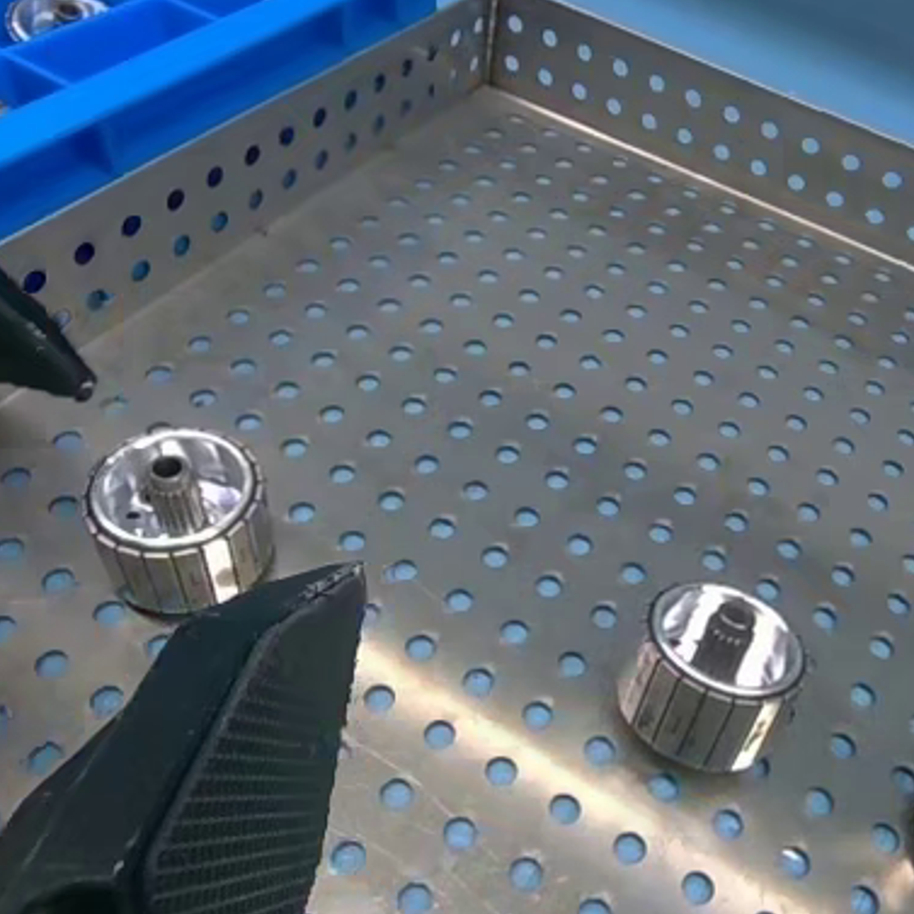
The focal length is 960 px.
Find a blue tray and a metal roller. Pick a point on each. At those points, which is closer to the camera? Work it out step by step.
Blue tray: pixel (192, 44), depth ≈ 30.0 cm
Metal roller: pixel (178, 517), depth ≈ 21.7 cm
Comparison: 21.7 < 30.0
Answer: metal roller
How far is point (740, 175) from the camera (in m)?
0.390
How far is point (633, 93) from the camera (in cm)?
39.0
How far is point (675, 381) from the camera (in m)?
0.314
